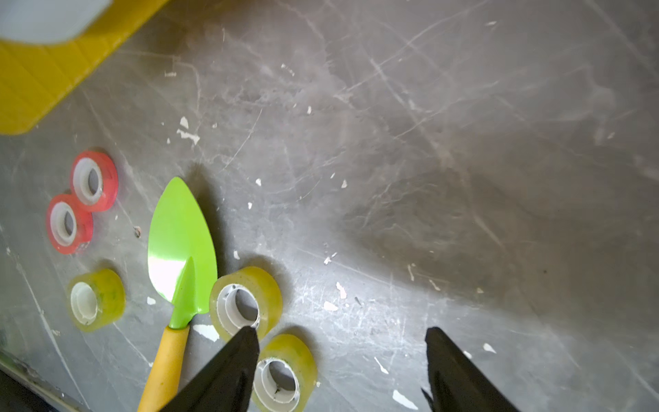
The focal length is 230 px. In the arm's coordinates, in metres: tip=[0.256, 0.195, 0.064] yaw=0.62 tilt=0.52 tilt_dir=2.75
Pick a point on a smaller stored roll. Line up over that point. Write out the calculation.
Smaller stored roll: at (285, 358)
Where the gripper would land: (363, 286)
Error right in the picture ≈ -0.049 m
Error up in the picture ≈ -0.044 m
Picture right, in the arm's axes = (cos(yaw), sin(yaw)) = (cos(0.62), sin(0.62)) = (0.814, 0.581)
Picture up, in the arm's axes = (-sin(yaw), cos(yaw)) = (-0.581, 0.814)
Move = error right * picture right + error up * picture up = -0.049 * (0.814, 0.581) + (-0.044) * (-0.581, 0.814) = (-0.014, -0.064) m
Goal = tip + move = (0.256, 0.195) + (-0.014, -0.064) = (0.242, 0.131) m
Length of the move = sqrt((-0.014)^2 + (-0.064)^2) = 0.066 m
Lined up already (within 0.02 m)? 0.066 >= 0.02, so no
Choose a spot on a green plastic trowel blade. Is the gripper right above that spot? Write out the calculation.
Green plastic trowel blade: at (182, 252)
Where the gripper would land: (363, 286)
Error right in the picture ≈ -0.148 m
Error up in the picture ≈ 0.013 m
Picture right, in the arm's axes = (cos(yaw), sin(yaw)) = (cos(0.62), sin(0.62)) = (0.814, 0.581)
Picture up, in the arm's axes = (-sin(yaw), cos(yaw)) = (-0.581, 0.814)
Move = error right * picture right + error up * picture up = -0.148 * (0.814, 0.581) + 0.013 * (-0.581, 0.814) = (-0.128, -0.075) m
Goal = tip + move = (0.256, 0.195) + (-0.128, -0.075) = (0.128, 0.120) m
Length of the move = sqrt((-0.128)^2 + (-0.075)^2) = 0.148 m
Lined up (within 0.02 m)? 0.148 >= 0.02, so no
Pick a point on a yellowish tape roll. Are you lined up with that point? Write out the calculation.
Yellowish tape roll: at (94, 290)
Where the gripper would land: (363, 286)
Error right in the picture ≈ -0.232 m
Error up in the picture ≈ -0.022 m
Picture right, in the arm's axes = (cos(yaw), sin(yaw)) = (cos(0.62), sin(0.62)) = (0.814, 0.581)
Picture up, in the arm's axes = (-sin(yaw), cos(yaw)) = (-0.581, 0.814)
Move = error right * picture right + error up * picture up = -0.232 * (0.814, 0.581) + (-0.022) * (-0.581, 0.814) = (-0.176, -0.153) m
Goal = tip + move = (0.256, 0.195) + (-0.176, -0.153) = (0.080, 0.042) m
Length of the move = sqrt((-0.176)^2 + (-0.153)^2) = 0.233 m
Lined up (within 0.02 m)? 0.233 >= 0.02, so no
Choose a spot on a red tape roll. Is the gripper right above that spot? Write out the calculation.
Red tape roll: at (90, 162)
Where the gripper would land: (363, 286)
Error right in the picture ≈ -0.249 m
Error up in the picture ≈ 0.083 m
Picture right, in the arm's axes = (cos(yaw), sin(yaw)) = (cos(0.62), sin(0.62)) = (0.814, 0.581)
Picture up, in the arm's axes = (-sin(yaw), cos(yaw)) = (-0.581, 0.814)
Move = error right * picture right + error up * picture up = -0.249 * (0.814, 0.581) + 0.083 * (-0.581, 0.814) = (-0.251, -0.077) m
Goal = tip + move = (0.256, 0.195) + (-0.251, -0.077) = (0.005, 0.118) m
Length of the move = sqrt((-0.251)^2 + (-0.077)^2) = 0.263 m
Lined up (within 0.02 m)? 0.263 >= 0.02, so no
